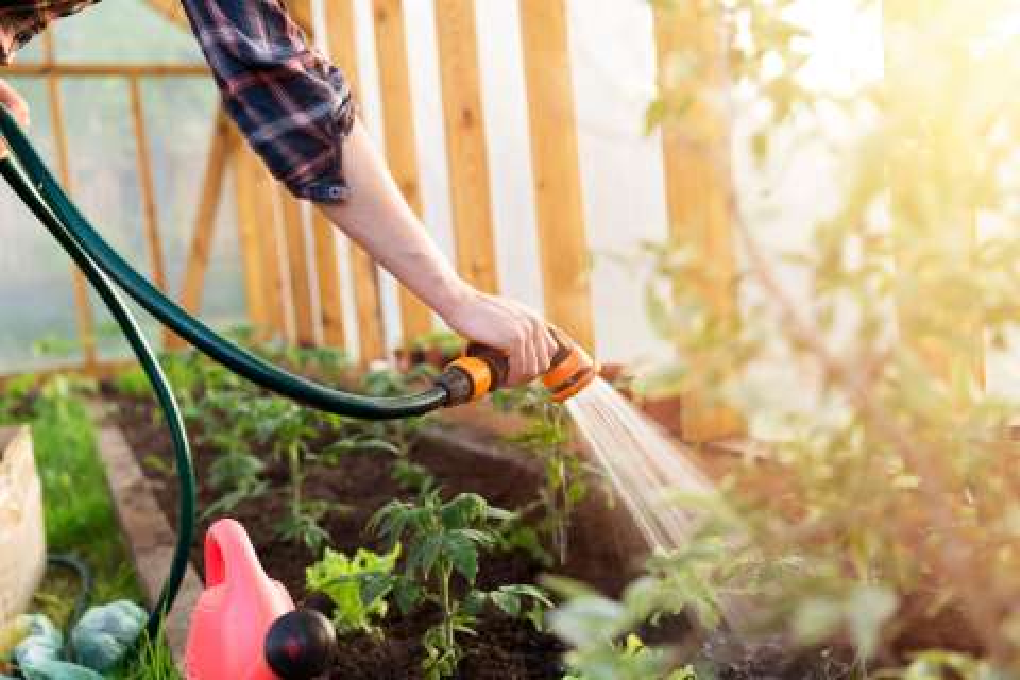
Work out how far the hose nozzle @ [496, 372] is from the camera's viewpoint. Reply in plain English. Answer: 5.8 feet.
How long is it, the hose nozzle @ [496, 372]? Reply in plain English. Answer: I'd say 0.6 feet.
